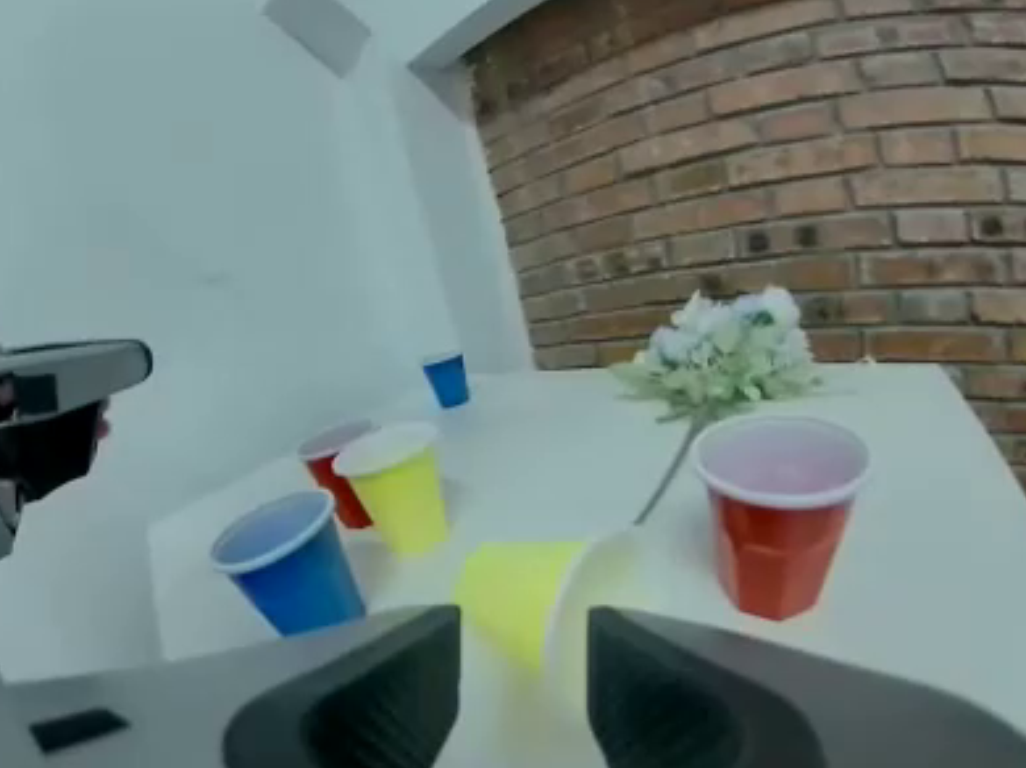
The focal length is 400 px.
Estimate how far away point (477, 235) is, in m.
0.812
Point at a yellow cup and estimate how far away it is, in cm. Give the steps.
Position in the image: (406, 487)
Edge pixels: (356, 496), (440, 485)
Span in the image = √((440 - 356)² + (496 - 485)²) = 85 px
Physical span ≈ 5.4 cm
Depth = focal length · physical span / span in the image = 400 · 5.4 / 85 = 25.4 cm
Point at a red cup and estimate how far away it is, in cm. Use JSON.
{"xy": [785, 508], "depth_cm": 12.3}
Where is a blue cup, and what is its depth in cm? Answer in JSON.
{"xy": [290, 566], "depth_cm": 16.4}
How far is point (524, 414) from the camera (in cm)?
48.5
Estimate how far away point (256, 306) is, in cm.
61.1
